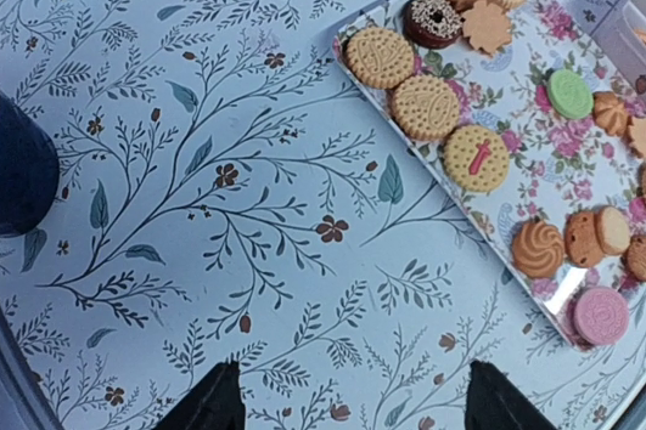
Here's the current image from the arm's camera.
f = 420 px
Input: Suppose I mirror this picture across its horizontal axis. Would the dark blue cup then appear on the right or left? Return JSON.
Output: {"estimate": "left"}
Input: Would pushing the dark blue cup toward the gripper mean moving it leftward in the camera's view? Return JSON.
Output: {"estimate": "no"}
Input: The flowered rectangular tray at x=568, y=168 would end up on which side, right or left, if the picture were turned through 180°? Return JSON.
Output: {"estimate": "left"}
